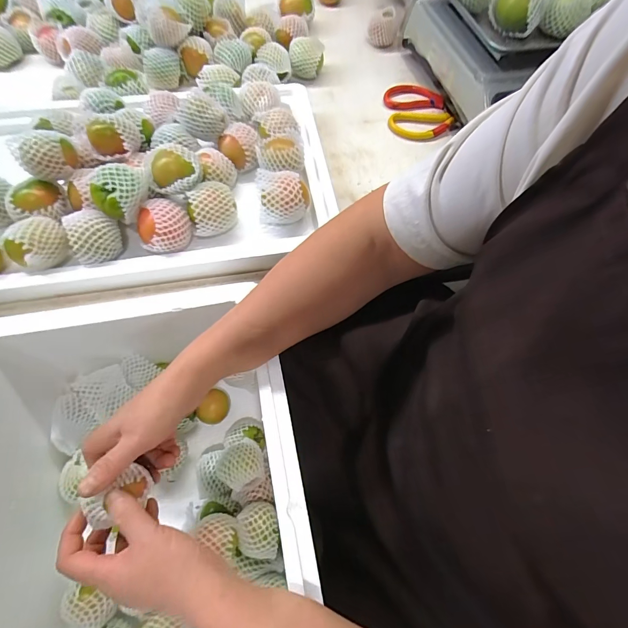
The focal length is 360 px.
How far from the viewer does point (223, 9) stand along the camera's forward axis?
58.6cm

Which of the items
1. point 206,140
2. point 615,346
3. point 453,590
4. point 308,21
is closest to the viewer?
point 615,346

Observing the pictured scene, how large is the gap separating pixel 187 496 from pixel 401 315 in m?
0.387

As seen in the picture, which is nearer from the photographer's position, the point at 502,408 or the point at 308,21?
the point at 502,408

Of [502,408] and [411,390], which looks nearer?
[502,408]

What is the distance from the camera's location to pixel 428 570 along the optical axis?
0.378m

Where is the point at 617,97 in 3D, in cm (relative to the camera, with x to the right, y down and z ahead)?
(16.0, -11.4, 18.9)

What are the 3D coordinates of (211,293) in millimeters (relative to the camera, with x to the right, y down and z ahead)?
(-120, -24, 418)

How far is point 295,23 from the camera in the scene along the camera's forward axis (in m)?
0.616

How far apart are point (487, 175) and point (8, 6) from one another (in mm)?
853

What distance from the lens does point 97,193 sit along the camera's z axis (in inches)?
15.71

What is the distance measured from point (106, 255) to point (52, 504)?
0.371 m

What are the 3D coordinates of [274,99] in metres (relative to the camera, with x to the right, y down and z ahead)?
(-0.057, -0.307, 0.514)

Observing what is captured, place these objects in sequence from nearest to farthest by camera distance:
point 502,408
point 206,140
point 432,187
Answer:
point 502,408 → point 432,187 → point 206,140

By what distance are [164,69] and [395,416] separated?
0.623 metres

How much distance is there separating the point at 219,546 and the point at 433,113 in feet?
2.260

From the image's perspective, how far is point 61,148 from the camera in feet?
1.344

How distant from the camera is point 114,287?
1.393 ft

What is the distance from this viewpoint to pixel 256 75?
54.5 cm

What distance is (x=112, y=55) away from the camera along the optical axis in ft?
1.869

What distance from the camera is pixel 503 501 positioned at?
0.717ft

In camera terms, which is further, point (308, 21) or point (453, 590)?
point (308, 21)

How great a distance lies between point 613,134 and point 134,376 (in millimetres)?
523
